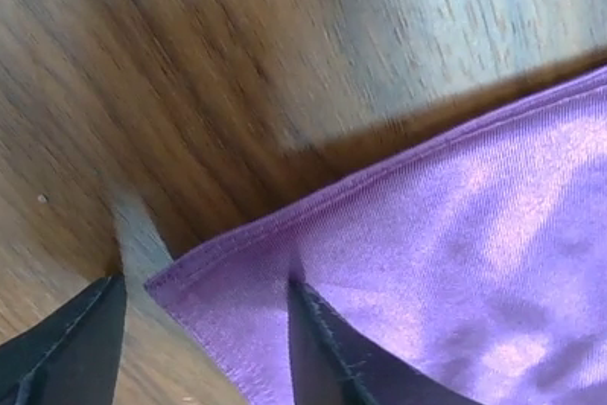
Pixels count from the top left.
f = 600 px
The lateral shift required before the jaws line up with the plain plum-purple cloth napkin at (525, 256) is 7.8 cm to the right.
